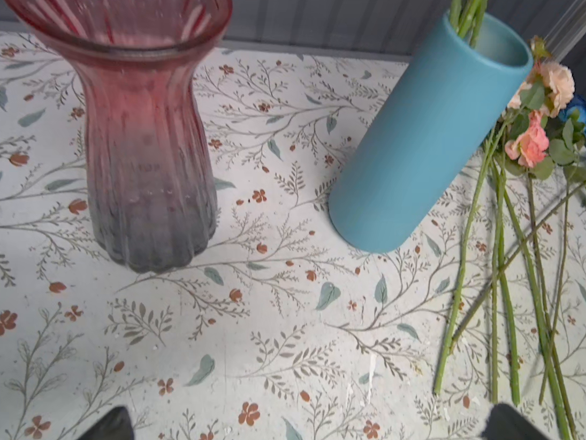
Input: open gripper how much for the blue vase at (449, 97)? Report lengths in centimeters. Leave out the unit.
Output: 7.9
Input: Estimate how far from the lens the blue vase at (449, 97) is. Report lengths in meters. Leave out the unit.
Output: 0.249
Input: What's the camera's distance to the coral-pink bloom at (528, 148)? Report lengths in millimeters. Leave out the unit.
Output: 504
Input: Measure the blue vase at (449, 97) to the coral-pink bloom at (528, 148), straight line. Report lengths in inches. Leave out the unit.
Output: 13.0
